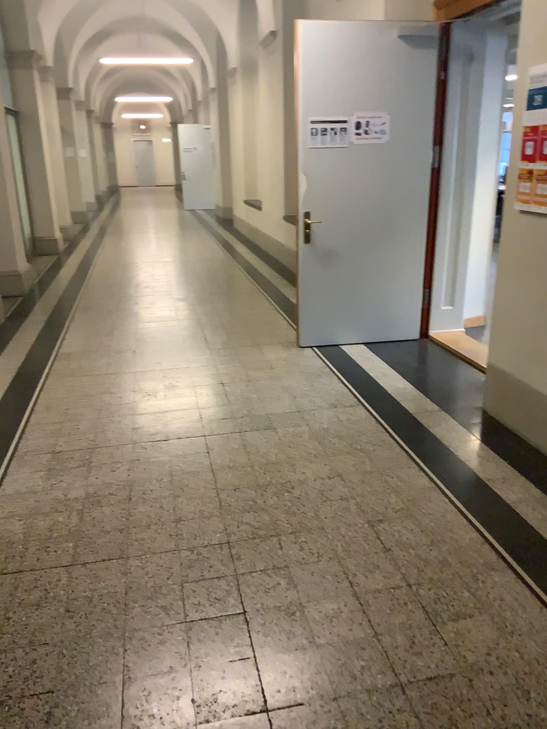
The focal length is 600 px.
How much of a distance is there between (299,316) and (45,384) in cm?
196

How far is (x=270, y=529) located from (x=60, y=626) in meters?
0.88

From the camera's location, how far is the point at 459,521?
8.37 feet

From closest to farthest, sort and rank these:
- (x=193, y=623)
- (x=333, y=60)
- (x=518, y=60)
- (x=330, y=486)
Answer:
(x=193, y=623), (x=330, y=486), (x=518, y=60), (x=333, y=60)

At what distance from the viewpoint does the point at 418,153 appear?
455 cm

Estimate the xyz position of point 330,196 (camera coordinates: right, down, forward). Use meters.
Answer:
(0.44, -1.20, 4.54)

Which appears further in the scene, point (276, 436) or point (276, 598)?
point (276, 436)

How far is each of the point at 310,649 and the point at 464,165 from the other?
3.93 m

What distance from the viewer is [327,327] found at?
4.88m

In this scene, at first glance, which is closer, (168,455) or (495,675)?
(495,675)

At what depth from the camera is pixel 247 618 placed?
6.67 ft

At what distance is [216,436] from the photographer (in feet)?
11.1

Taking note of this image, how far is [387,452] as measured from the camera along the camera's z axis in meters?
3.16

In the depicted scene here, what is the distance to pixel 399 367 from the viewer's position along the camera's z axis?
4.39 meters

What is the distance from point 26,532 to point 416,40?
4.03 meters

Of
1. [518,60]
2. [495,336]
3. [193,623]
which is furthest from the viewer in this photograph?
[495,336]

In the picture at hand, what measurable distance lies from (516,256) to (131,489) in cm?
232

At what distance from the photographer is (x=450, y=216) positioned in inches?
190

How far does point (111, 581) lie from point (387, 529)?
1.11 meters

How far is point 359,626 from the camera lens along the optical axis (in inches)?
78.3

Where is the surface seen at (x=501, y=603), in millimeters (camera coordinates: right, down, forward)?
(789, 852, 2082)

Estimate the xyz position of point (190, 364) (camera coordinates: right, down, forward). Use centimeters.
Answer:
(-61, 6, 450)

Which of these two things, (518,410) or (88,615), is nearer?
(88,615)
